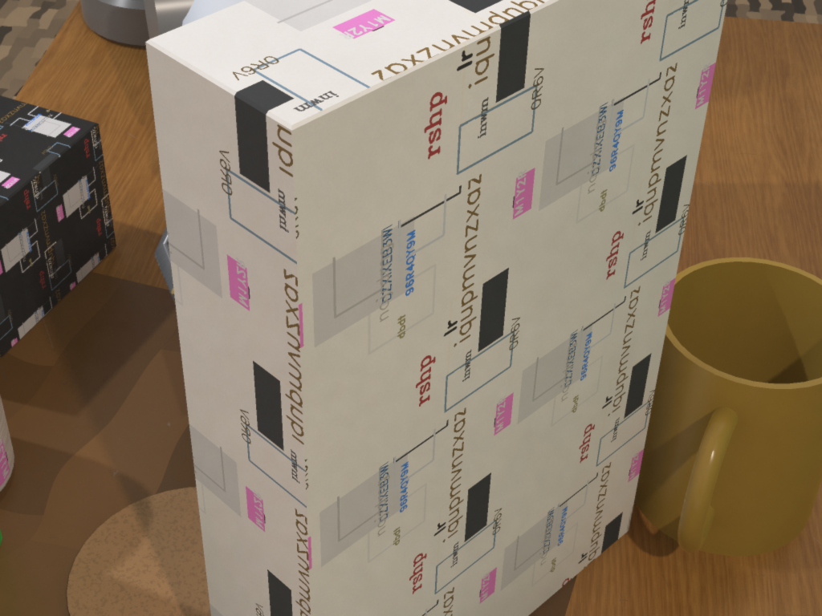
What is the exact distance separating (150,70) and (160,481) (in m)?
0.307

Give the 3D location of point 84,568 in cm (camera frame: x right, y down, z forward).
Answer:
(-13.8, 11.0, 58.4)

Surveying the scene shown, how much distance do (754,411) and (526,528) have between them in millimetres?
103

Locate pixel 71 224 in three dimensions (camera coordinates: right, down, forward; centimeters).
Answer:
(-17.6, -4.3, 71.3)

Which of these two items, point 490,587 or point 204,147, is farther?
point 490,587

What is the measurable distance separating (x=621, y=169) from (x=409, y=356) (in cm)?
9.9

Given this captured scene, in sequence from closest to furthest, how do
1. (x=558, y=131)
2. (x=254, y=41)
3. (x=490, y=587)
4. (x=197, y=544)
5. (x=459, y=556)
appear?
(x=254, y=41) < (x=558, y=131) < (x=459, y=556) < (x=490, y=587) < (x=197, y=544)

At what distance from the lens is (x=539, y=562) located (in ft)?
1.823

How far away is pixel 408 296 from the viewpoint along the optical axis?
1.292 ft

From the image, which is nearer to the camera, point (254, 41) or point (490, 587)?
point (254, 41)

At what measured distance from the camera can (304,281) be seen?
355mm

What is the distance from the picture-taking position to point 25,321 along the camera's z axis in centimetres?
69.9

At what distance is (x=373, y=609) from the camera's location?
47.1 cm

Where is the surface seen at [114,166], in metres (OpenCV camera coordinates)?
(-0.177, -0.085, 0.823)

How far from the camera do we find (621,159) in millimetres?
445

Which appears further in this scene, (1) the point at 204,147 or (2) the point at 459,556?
(2) the point at 459,556

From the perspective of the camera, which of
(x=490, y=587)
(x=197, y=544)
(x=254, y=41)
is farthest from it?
(x=197, y=544)

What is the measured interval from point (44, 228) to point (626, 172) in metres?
0.350

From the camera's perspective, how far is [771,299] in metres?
0.610

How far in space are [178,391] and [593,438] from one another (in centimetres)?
23.1

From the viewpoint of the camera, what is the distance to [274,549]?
17.29 inches

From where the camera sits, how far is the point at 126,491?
24.54 inches

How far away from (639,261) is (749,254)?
0.300m
